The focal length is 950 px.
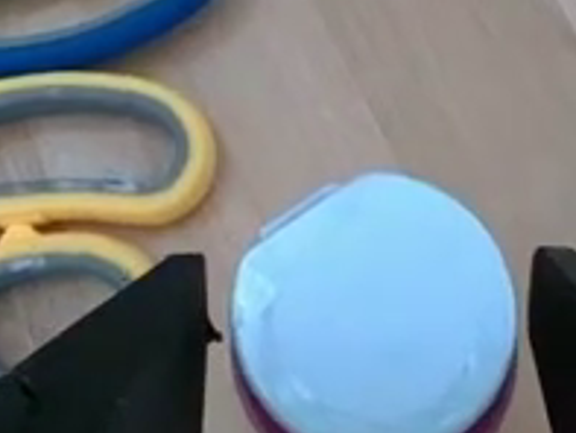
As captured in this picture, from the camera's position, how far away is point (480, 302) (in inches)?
3.46

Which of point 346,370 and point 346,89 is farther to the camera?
point 346,89

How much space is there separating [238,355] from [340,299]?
0.012m

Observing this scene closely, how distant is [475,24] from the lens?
0.198 m

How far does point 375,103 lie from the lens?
0.644 ft

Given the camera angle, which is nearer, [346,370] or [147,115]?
[346,370]

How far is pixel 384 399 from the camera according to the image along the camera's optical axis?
8.7cm

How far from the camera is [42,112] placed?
0.201 m

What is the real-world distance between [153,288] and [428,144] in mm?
108

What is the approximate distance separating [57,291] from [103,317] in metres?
0.109

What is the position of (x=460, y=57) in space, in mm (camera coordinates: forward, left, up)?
(197, -36, 34)

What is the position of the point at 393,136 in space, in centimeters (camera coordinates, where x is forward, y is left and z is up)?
(19.4, -2.1, 1.7)

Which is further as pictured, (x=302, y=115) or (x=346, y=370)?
(x=302, y=115)

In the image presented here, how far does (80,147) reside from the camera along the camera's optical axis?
19.9 centimetres

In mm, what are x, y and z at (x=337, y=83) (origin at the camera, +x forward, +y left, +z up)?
(198, -10, 28)

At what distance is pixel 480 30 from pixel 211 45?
0.058 metres

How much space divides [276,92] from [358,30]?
0.073 ft

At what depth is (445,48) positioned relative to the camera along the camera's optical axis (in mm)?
198

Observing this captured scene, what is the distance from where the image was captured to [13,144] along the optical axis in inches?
7.92

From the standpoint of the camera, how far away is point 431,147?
7.58 inches
